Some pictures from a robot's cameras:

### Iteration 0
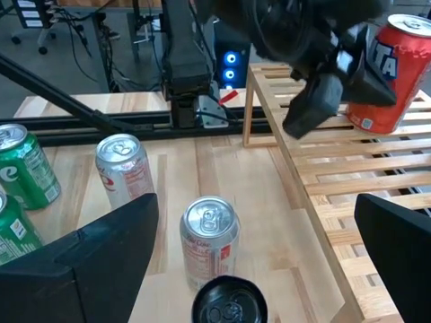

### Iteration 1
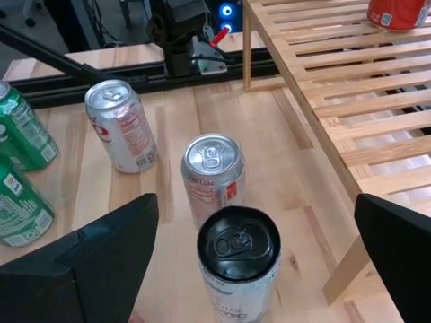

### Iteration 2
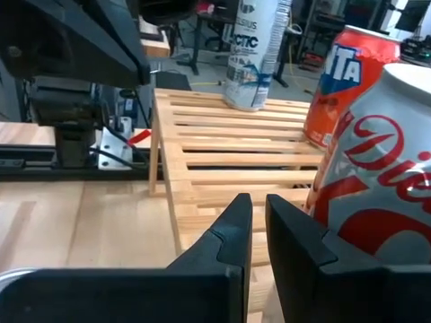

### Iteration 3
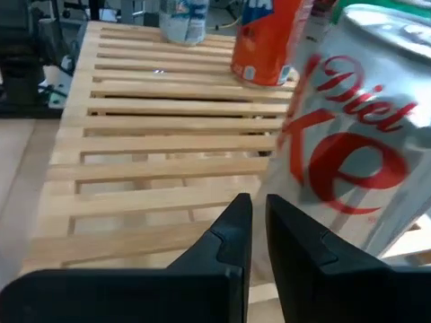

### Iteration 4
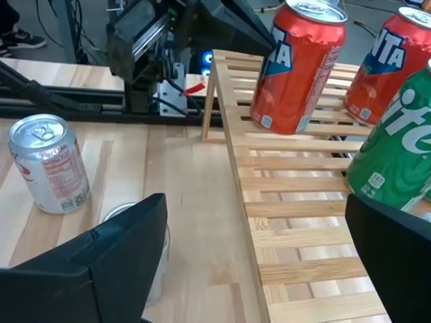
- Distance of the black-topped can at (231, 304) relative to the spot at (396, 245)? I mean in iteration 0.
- 157 mm
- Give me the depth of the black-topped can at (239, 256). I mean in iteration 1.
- 184 mm

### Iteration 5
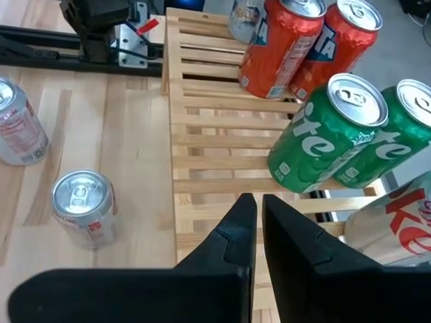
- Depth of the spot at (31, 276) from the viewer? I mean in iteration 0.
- 52 mm
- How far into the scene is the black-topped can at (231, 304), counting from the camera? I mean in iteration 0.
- 210 mm
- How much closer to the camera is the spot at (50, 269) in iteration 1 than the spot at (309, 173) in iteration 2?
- 210 mm
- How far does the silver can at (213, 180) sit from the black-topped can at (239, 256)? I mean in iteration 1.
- 101 mm
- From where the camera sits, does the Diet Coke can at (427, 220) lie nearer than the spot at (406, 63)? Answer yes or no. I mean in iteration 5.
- yes
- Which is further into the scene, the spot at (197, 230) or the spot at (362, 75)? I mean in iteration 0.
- the spot at (197, 230)
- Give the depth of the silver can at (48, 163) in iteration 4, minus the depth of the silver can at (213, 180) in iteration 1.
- 51 mm
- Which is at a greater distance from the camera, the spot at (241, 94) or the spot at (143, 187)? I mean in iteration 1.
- the spot at (241, 94)
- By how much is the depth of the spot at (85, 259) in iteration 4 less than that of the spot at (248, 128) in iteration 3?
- 191 mm
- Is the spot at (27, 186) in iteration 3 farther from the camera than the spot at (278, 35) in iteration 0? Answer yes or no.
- yes
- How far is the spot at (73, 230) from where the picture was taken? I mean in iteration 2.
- 384 mm
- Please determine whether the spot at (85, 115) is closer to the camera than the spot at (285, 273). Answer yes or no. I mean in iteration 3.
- no
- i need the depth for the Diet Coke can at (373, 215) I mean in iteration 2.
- 74 mm
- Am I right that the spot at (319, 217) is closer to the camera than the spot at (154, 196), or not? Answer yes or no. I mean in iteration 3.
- yes
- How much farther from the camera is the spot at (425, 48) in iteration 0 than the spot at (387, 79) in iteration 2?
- 183 mm
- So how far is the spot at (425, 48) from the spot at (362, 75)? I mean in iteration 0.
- 80 mm
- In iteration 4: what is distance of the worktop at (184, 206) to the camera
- 431 mm
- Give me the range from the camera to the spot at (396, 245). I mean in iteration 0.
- 81 mm
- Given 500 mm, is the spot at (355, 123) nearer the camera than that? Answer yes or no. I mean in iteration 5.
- yes
